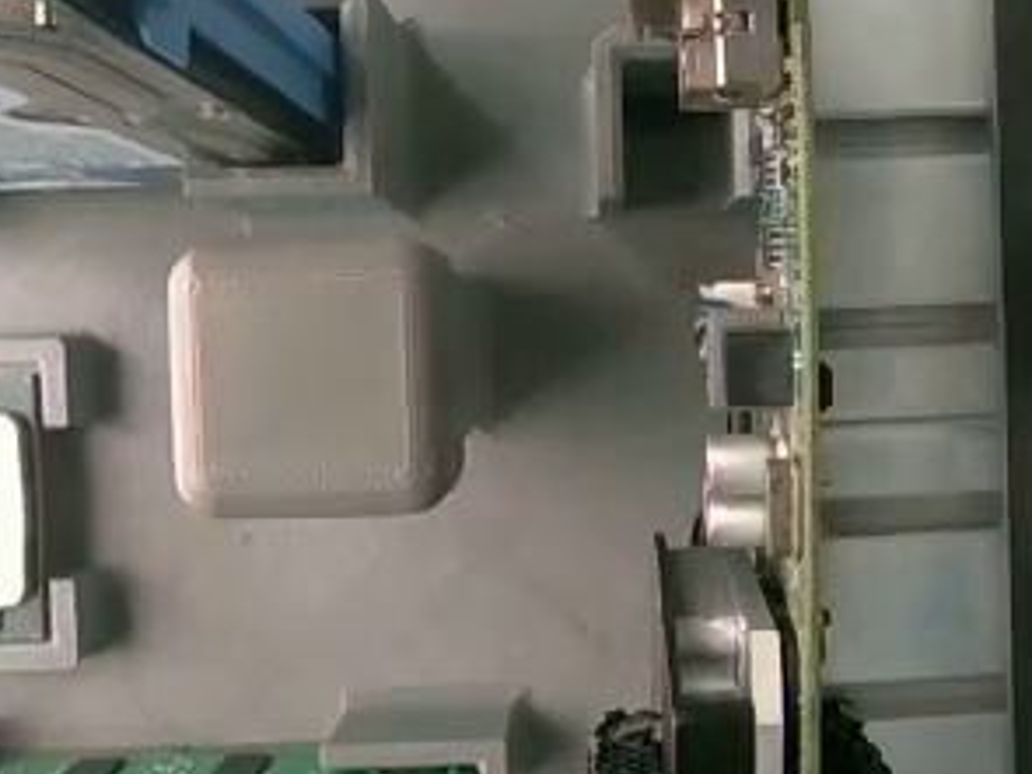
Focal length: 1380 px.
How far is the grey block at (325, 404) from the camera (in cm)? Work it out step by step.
Actual span: about 2.9 cm
Endpoints: (325, 239), (325, 516)
Span in pixels = 516 - 239 = 277 px
Depth = focal length * actual span / span in pixels = 1380 * 2.9 / 277 = 14.4 cm
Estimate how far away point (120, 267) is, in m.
0.280
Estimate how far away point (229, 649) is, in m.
0.284
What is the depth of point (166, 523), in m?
0.282
